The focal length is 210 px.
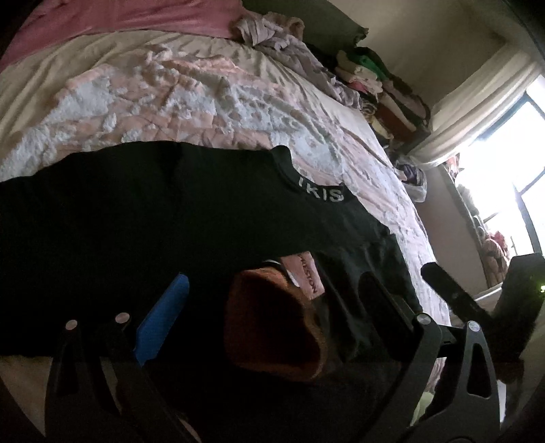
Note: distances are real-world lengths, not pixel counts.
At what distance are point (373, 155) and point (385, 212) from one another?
12.49 inches

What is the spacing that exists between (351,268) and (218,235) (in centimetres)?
16.0

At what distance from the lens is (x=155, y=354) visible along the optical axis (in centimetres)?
6.3

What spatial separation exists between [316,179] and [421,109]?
1.956 m

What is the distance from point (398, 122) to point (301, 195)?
1791 mm

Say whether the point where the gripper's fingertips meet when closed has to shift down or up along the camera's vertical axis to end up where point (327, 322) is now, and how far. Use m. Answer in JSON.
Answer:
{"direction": "down", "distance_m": 0.066}

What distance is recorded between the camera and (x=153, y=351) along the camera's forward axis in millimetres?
62

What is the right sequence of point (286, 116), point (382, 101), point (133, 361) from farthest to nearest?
point (382, 101)
point (286, 116)
point (133, 361)

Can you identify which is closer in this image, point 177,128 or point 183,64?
point 177,128

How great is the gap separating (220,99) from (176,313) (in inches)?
11.72

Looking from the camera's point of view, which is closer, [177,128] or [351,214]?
[177,128]

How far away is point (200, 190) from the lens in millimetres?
164

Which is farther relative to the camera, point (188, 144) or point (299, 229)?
point (299, 229)

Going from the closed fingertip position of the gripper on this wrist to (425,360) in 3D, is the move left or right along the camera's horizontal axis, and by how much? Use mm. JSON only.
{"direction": "right", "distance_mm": 50}

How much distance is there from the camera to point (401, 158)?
1.424 metres

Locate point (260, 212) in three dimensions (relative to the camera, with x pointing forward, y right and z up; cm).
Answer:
(19.2, -1.1, 0.5)

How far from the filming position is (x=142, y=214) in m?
0.125

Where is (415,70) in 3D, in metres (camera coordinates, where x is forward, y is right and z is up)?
(1.604, 1.719, 1.762)

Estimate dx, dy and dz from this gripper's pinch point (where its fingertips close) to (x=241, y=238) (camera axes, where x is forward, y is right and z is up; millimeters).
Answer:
(35, -24, 18)

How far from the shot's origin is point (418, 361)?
43 millimetres

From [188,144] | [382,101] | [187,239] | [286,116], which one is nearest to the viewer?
[187,239]

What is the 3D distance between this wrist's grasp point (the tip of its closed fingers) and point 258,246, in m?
0.044

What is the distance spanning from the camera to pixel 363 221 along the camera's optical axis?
0.998ft

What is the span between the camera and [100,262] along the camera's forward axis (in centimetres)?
9.3

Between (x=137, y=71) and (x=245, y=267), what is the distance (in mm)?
327

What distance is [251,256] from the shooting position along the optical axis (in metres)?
0.163

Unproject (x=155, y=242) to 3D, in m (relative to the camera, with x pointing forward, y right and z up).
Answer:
(0.122, -0.077, -0.017)
